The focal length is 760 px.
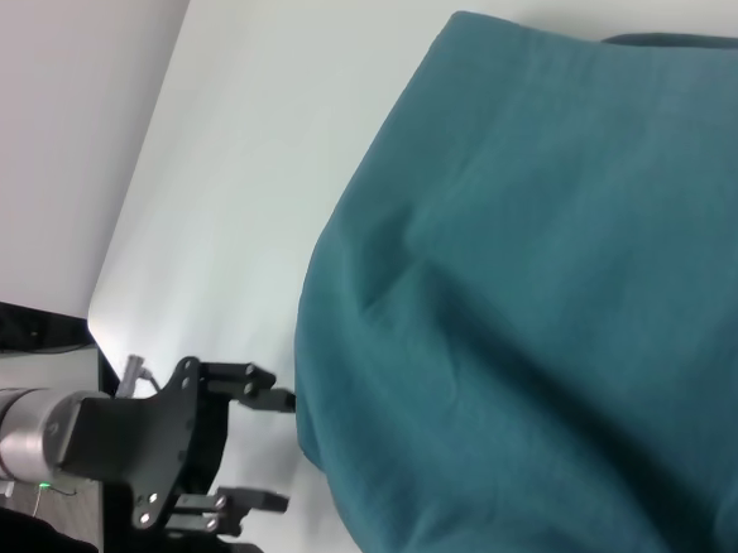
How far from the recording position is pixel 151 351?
642mm

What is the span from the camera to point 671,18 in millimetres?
304

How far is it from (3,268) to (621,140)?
0.680 m

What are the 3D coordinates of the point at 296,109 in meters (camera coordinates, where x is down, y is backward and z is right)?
(-0.118, -0.541, -0.051)

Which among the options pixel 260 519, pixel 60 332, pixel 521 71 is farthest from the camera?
pixel 60 332

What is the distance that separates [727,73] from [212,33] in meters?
0.537

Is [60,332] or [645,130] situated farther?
[60,332]

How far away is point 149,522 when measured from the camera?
35.5cm

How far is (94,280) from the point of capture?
0.832 meters

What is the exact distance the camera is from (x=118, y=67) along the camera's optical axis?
804 mm

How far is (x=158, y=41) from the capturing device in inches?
32.27

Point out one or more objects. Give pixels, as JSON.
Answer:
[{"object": "shirt", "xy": [549, 322]}]

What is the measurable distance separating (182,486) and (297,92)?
297mm

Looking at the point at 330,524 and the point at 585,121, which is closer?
the point at 585,121

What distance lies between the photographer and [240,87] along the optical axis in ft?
2.057

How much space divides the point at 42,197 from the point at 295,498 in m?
0.519

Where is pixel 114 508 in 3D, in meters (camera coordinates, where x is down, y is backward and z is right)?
(0.207, -0.688, -0.227)

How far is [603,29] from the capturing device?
33.1cm
